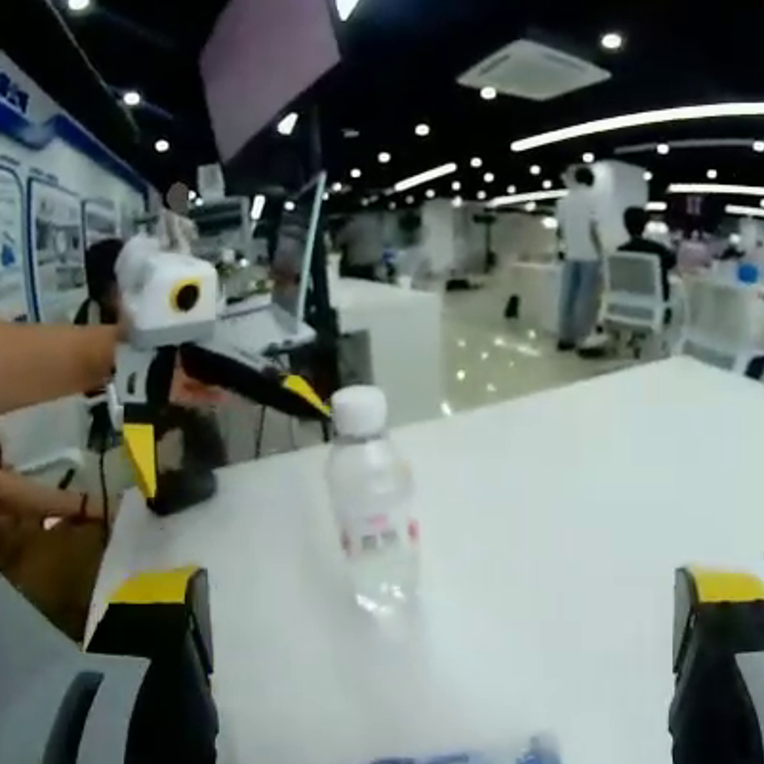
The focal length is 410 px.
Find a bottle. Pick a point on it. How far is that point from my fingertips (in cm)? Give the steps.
Where the fingertips would meet: at (470, 563), depth ≈ 12.8 cm
Bottle: at (372, 502), depth ≈ 24.5 cm
Forward = object depth - fingertip depth = 24.5 - 12.8 = 11.7 cm
Right of the fingertips ≈ -5.2 cm
Down from the fingertips ≈ 0.9 cm
Total distance = √(forward² + right² + down²) = √(11.7² + (-5.2)² + 0.9²) = 12.8 cm
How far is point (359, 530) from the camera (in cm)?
24.6
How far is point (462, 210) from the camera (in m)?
4.75
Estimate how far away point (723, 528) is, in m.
0.33
